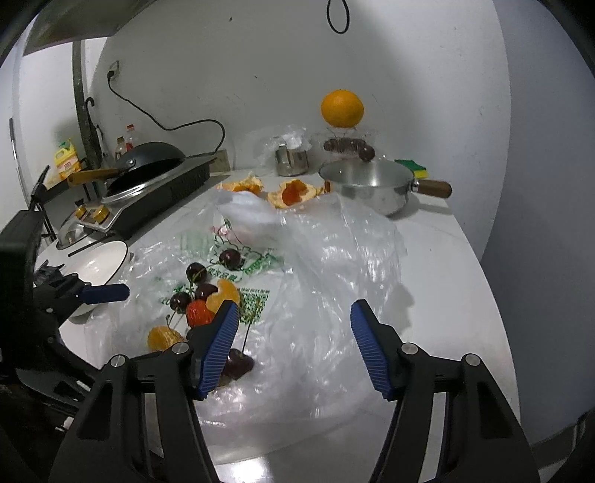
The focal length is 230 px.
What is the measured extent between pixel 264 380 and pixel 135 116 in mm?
1076

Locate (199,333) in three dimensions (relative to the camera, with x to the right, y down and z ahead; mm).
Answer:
(-38, 37, 81)

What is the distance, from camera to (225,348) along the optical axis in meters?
0.088

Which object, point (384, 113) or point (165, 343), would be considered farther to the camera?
point (384, 113)

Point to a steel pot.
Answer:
(372, 182)

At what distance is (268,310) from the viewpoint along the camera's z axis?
0.229 metres

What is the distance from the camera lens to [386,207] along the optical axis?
328mm

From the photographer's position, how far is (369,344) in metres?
0.085

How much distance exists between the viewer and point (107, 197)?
0.432 meters

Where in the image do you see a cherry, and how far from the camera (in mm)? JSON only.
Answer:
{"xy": [238, 362], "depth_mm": 159}

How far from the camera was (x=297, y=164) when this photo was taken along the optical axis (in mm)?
569

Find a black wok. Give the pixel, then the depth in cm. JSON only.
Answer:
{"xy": [148, 163], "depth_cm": 52.8}

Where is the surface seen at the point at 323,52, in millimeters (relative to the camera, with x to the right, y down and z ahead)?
(79, -512, 453)

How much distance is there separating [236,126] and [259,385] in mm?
707

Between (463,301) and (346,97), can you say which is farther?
(346,97)

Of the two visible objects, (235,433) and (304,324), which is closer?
(235,433)

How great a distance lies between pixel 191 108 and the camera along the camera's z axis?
643 millimetres

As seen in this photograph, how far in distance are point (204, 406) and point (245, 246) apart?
197 millimetres

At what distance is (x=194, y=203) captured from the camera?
52.1 centimetres

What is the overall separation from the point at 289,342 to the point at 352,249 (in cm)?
9.7

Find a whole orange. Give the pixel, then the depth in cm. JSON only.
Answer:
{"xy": [341, 108], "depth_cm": 41.1}
